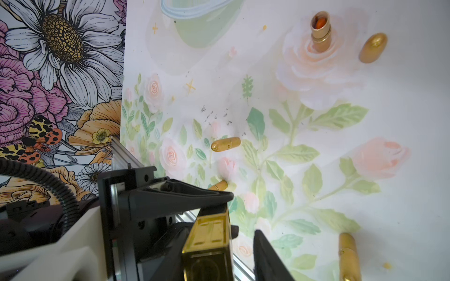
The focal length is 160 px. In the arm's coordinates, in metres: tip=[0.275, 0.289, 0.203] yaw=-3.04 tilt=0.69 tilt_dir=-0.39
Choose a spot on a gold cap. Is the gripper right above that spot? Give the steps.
Gold cap: at (207, 233)
Going straight down, the gripper lands at: (294, 165)
Error right in the image ≈ -0.002 m
Error up in the image ≈ 0.006 m, ignoring height (the point only appears below the landing spot because of the viewpoint)
Image right, in the arm's axes = (cos(yaw), sin(yaw)) = (cos(-3.04), sin(-3.04)) = (-0.995, -0.101)
Image up, in the arm's axes = (-sin(yaw), cos(yaw)) = (0.101, -0.995)
Move = error right × image right + error up × image up = -0.002 × (-0.995, -0.101) + 0.006 × (0.101, -0.995) = (0.003, -0.006) m
Target = tip + move = (0.275, 0.289) + (0.003, -0.006) = (0.278, 0.283) m
Length of the move = √(0.003² + (-0.006)²) = 0.007 m
Lined up (within 0.02 m)? 0.007 < 0.02, so yes
